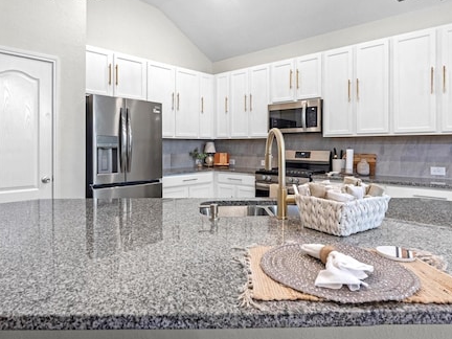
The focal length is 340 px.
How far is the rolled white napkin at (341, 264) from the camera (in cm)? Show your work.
Endpoints: (302, 251), (372, 265)
Physical size ≈ 16.1 cm
Apparent size = √((372 - 302)² + (265 - 251)²) = 71 px
Depth = focal length × physical size / apparent size = 340 × 16.1 / 71 = 77.1 cm
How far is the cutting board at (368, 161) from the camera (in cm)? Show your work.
Endpoints: (365, 153), (365, 176)
Physical size ≈ 26.4 cm
Apparent size = 176 - 153 = 23 px
Depth = focal length × physical size / apparent size = 340 × 26.4 / 23 = 390.3 cm
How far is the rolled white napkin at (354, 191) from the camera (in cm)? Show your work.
Endpoints: (344, 188), (365, 191)
Physical size ≈ 8.0 cm
Apparent size = √((365 - 344)² + (191 - 188)²) = 21 px
Depth = focal length × physical size / apparent size = 340 × 8.0 / 21 = 129.5 cm
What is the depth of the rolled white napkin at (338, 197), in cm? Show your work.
Endpoints: (326, 193), (355, 199)
Physical size ≈ 10.4 cm
Apparent size = √((355 - 326)² + (199 - 193)²) = 30 px
Depth = focal length × physical size / apparent size = 340 × 10.4 / 30 = 117.9 cm
